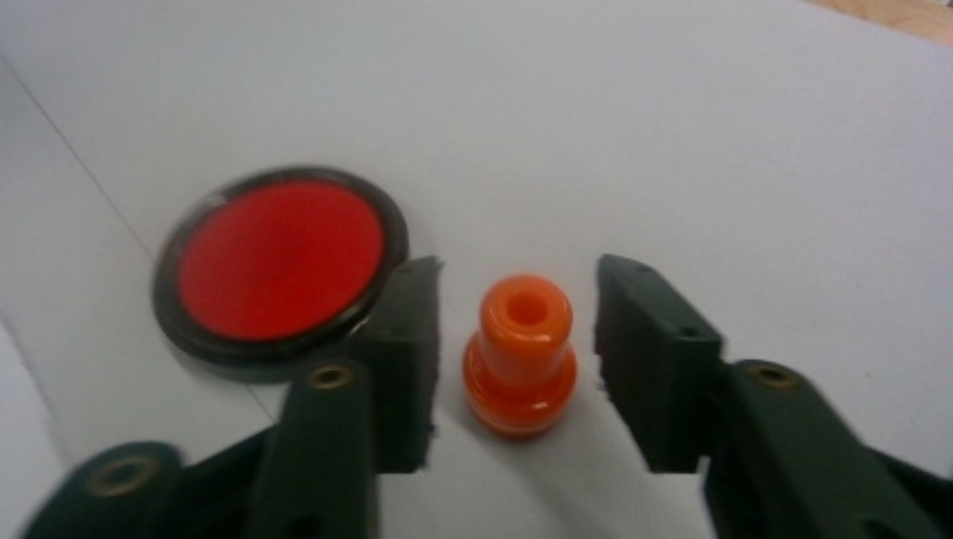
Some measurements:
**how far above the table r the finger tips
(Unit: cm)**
The tips are 2.1cm up.

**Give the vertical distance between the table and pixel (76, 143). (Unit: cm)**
Its height is 0.0cm.

